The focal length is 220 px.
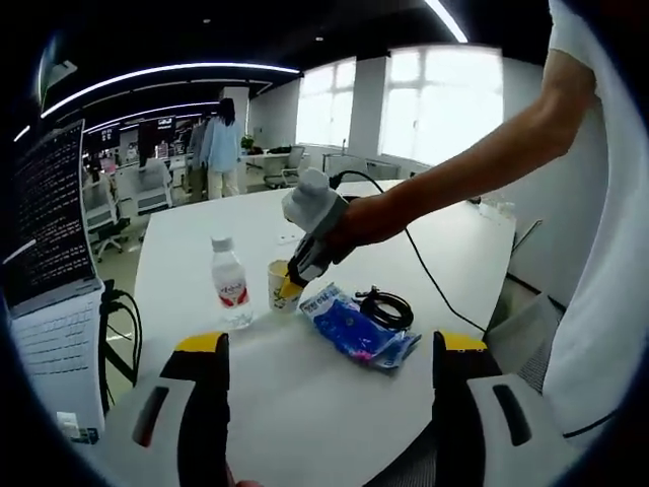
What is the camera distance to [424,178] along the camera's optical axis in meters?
0.249

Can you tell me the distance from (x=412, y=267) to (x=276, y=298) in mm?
393

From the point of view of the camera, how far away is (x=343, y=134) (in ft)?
11.587

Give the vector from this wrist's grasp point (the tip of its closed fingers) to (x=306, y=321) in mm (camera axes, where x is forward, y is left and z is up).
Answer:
(252, 41, -98)

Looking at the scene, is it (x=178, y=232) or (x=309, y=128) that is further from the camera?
(x=309, y=128)

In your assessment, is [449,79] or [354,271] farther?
[449,79]

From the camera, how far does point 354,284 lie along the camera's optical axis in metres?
0.488

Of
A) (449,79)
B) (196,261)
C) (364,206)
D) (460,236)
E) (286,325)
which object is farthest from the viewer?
(449,79)

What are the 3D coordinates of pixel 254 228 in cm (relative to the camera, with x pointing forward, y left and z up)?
(70.8, 26.4, 4.3)

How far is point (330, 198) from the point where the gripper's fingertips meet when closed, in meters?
0.173

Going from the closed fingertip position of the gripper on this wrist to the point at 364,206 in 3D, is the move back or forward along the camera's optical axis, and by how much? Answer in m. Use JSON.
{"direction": "forward", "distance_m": 0.149}

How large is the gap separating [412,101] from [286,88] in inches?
141.64

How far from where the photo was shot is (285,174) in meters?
3.225

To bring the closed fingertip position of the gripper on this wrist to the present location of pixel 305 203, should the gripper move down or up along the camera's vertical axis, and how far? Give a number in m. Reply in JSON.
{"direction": "up", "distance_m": 0.096}

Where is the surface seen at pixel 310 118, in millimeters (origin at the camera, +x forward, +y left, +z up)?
(4044, 422, 2631)

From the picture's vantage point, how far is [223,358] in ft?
0.269

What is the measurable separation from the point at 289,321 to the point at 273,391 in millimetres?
144

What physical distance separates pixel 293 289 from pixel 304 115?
4822 millimetres

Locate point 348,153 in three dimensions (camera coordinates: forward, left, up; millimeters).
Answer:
(3502, -310, 1517)

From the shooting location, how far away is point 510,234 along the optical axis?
3.029 feet

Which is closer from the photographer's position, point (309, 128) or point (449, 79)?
point (449, 79)

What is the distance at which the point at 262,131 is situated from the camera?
222.77 inches

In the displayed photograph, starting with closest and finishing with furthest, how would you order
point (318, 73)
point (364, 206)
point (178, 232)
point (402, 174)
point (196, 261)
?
point (364, 206), point (196, 261), point (178, 232), point (402, 174), point (318, 73)

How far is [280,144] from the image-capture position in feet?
16.686

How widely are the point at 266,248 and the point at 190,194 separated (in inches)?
104.66

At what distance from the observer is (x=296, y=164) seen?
3327mm

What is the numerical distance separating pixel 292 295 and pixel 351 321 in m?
0.109
